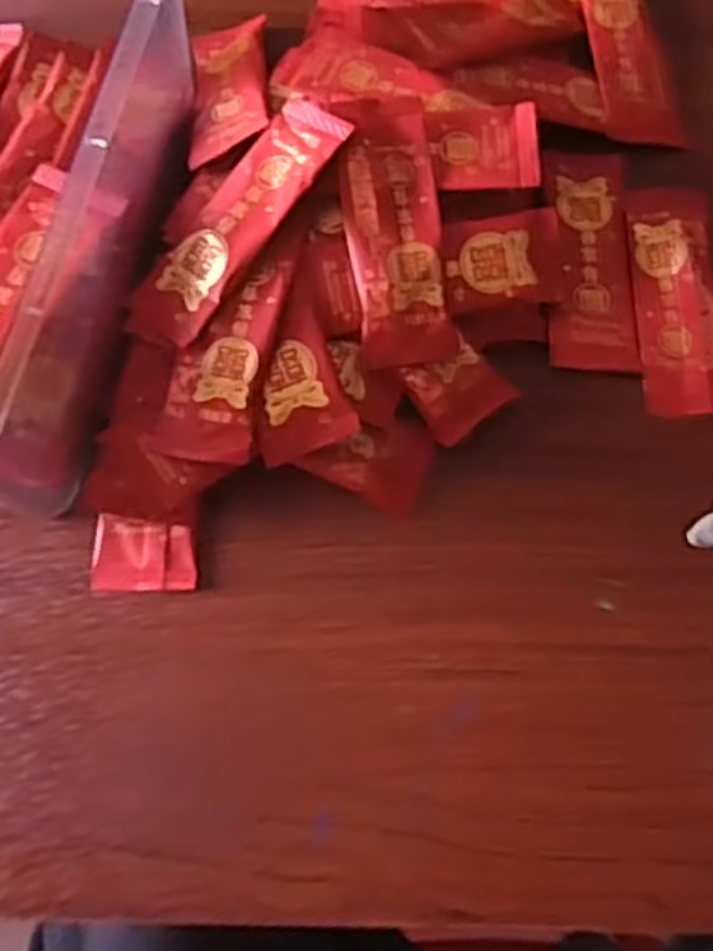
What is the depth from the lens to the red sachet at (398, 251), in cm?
48.5
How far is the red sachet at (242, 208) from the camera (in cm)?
48.1
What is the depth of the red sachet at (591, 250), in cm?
53.2
